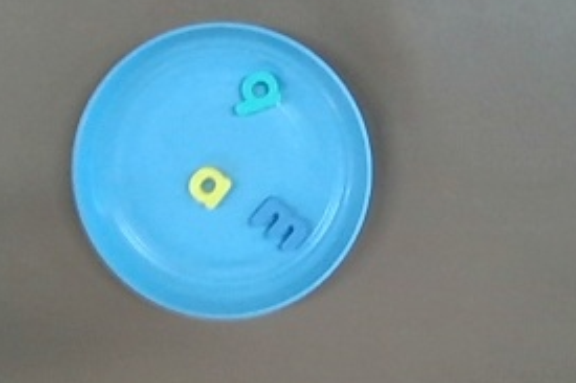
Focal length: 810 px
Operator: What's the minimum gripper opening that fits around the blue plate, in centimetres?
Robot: I'd say 19.7 centimeters.
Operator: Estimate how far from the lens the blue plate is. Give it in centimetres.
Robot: 55.1 centimeters or so.
